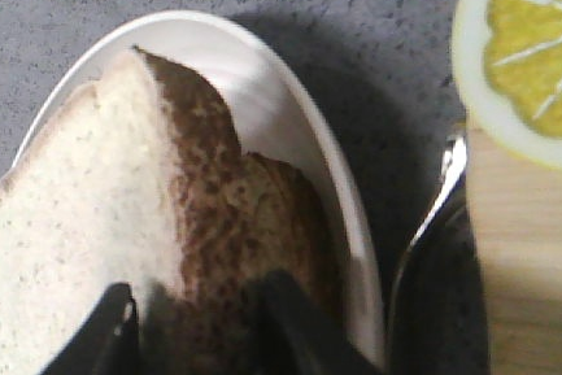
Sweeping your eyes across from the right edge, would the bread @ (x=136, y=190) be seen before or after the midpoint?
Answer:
after
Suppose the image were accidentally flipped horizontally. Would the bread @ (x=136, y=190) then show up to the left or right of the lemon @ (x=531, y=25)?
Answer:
right
